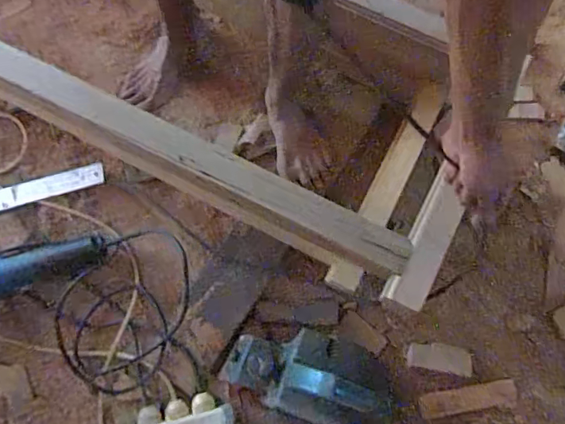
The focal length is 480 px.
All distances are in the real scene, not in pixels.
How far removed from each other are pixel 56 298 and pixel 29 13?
0.638 m

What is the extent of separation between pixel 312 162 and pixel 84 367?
1.716 feet

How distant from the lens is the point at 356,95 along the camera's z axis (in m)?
0.856

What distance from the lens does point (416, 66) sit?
80.3 cm

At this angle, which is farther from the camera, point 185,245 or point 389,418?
point 185,245

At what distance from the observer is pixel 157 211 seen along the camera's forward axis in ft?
3.065

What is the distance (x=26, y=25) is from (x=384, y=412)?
1079 mm

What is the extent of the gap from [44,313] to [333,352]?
50.7 cm

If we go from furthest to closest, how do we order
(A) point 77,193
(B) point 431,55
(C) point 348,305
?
(A) point 77,193 → (C) point 348,305 → (B) point 431,55

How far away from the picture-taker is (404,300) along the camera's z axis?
2.038 feet

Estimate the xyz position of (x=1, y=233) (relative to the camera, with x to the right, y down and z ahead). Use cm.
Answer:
(-51.5, 3.8, 96.5)

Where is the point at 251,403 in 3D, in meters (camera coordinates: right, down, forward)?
(-0.049, 0.326, 0.847)

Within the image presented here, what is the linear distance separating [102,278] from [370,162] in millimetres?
527

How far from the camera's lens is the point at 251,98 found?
3.325 ft

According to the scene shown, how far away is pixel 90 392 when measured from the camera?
2.961ft

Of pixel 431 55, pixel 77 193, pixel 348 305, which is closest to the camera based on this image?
pixel 431 55

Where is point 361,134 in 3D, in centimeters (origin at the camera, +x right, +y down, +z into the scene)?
(14.7, -14.2, 86.0)

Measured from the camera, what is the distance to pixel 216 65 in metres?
1.002

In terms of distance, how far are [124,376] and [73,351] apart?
99mm

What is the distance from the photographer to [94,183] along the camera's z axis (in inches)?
38.07

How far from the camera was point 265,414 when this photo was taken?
837 mm

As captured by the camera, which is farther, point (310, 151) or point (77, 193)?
point (77, 193)

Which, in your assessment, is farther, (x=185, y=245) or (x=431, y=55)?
(x=185, y=245)
